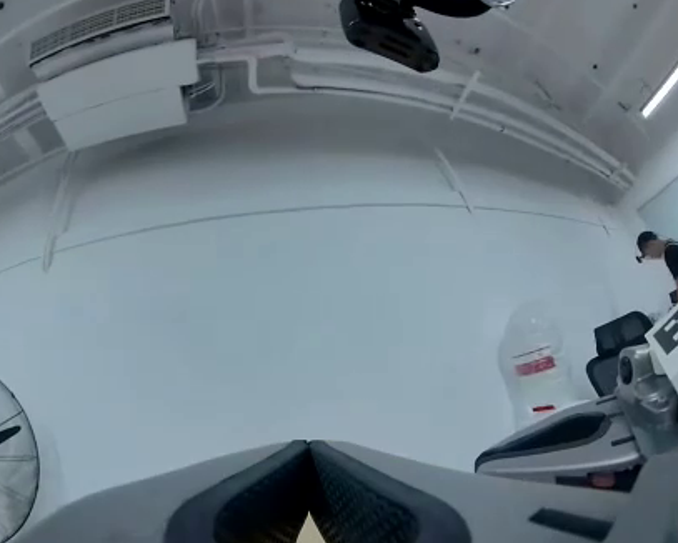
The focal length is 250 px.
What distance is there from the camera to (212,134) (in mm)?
1560

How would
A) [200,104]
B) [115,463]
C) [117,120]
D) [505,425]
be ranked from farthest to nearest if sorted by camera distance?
[200,104], [117,120], [505,425], [115,463]

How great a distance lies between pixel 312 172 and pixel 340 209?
0.33m

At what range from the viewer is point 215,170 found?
1.37 m

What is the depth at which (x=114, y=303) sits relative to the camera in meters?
0.84

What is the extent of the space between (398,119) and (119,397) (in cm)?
268.4

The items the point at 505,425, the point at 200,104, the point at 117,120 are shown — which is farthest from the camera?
the point at 200,104

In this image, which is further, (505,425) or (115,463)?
(505,425)

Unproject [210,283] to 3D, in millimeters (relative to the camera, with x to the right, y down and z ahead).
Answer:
(-547, 40, 994)

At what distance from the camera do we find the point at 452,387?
39.00 inches

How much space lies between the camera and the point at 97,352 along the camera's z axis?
723 millimetres

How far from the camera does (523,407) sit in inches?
37.54

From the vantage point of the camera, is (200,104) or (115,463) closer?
(115,463)

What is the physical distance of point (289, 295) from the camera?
104.3 cm

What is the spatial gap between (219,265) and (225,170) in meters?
0.67

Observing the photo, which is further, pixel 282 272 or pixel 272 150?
pixel 272 150

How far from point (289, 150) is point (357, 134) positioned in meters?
0.57

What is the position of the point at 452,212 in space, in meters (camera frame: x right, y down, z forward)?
(0.714, -0.385, 1.574)

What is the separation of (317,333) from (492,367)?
86.4 cm

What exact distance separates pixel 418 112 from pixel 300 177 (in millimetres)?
1430

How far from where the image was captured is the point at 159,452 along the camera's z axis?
0.61 m

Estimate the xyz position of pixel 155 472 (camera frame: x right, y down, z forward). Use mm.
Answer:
(-642, 697, 567)

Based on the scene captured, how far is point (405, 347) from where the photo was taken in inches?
40.83
